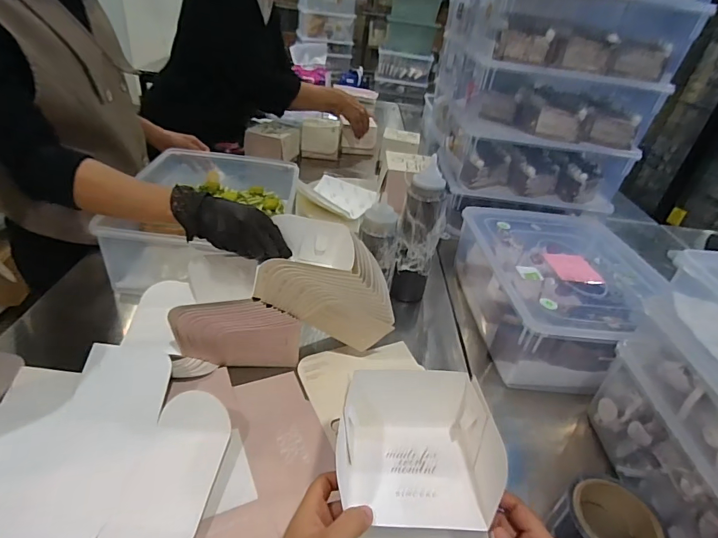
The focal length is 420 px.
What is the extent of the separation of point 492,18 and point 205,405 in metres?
0.803

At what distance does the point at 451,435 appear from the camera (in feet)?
1.382

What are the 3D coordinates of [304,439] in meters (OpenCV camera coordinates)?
(-0.066, 0.206, 0.496)

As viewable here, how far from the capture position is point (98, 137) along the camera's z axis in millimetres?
712

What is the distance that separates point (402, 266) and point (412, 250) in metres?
0.035

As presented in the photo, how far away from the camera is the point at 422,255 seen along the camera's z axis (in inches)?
27.68

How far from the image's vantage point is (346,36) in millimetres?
2293

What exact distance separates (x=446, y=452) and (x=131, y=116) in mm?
810

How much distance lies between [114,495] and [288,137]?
0.958 metres

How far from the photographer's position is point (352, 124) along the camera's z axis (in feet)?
4.178

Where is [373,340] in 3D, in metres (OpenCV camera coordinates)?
(0.019, 0.103, 0.591)

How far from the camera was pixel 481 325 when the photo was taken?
2.435ft

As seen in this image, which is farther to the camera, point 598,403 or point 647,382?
point 598,403

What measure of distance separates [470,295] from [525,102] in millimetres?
433

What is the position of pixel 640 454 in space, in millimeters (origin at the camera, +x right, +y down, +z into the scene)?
(334, 221, 499)

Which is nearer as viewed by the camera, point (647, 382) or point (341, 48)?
point (647, 382)

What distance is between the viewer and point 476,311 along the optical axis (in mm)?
757

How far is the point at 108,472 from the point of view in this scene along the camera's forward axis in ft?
1.407

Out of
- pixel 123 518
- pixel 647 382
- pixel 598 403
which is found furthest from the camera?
pixel 598 403

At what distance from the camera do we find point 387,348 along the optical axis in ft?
2.101

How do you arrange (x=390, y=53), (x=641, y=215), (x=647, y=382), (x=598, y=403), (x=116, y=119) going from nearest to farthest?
(x=647, y=382), (x=598, y=403), (x=116, y=119), (x=641, y=215), (x=390, y=53)

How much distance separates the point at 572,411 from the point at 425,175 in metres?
0.409

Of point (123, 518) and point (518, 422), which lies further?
point (518, 422)
